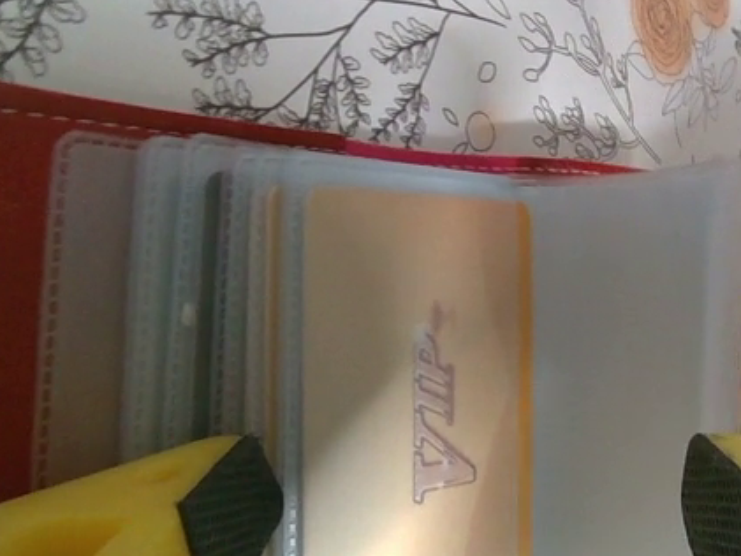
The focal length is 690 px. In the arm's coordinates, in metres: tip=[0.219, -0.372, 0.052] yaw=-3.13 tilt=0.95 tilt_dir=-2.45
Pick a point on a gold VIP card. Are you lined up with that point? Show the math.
Gold VIP card: at (414, 541)
Spot straight below the gripper: (394, 447)
Error right in the picture ≈ 0.005 m
Error up in the picture ≈ -0.016 m
Picture right, in the arm's axes = (cos(yaw), sin(yaw)) = (cos(-3.13), sin(-3.13)) = (-1.000, -0.012)
Picture up, in the arm's axes = (-sin(yaw), cos(yaw)) = (0.012, -1.000)
Move = error right × picture right + error up × picture up = 0.005 × (-1.000, -0.012) + (-0.016) × (0.012, -1.000) = (-0.005, 0.016) m
Goal = tip + move = (0.219, -0.372) + (-0.005, 0.016) = (0.214, -0.356) m
Distance to move = √((-0.005)² + 0.016²) = 0.017 m
Lined up (within 0.02 m)? 0.017 < 0.02, so yes
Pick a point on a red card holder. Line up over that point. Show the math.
Red card holder: at (0, 131)
Spot straight below the gripper: (394, 447)
Error right in the picture ≈ -0.050 m
Error up in the picture ≈ 0.045 m
Picture right, in the arm's axes = (cos(yaw), sin(yaw)) = (cos(-3.13), sin(-3.13)) = (-1.000, -0.012)
Picture up, in the arm's axes = (-sin(yaw), cos(yaw)) = (0.012, -1.000)
Move = error right × picture right + error up × picture up = -0.050 × (-1.000, -0.012) + 0.045 × (0.012, -1.000) = (0.051, -0.044) m
Goal = tip + move = (0.219, -0.372) + (0.051, -0.044) = (0.270, -0.416) m
Distance to move = √(0.051² + (-0.044)²) = 0.067 m
Already lined up (within 0.02 m)? 0.067 ≥ 0.02, so no
